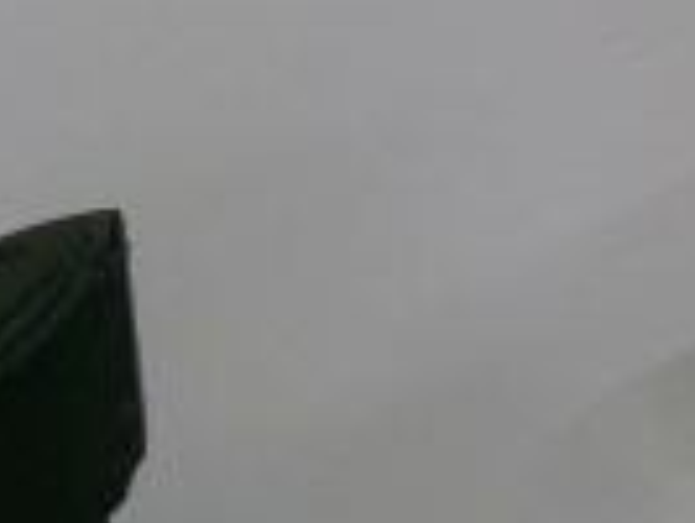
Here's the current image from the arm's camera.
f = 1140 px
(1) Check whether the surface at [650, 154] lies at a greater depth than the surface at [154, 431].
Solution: yes
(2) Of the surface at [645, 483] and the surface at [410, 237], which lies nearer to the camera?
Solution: surface at [645, 483]
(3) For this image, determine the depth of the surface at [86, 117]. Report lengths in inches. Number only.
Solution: 10.5
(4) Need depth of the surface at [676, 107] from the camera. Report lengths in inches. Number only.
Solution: 10.8
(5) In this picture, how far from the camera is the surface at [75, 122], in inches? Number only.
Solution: 10.5
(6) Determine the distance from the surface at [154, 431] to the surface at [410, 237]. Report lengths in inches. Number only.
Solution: 2.7
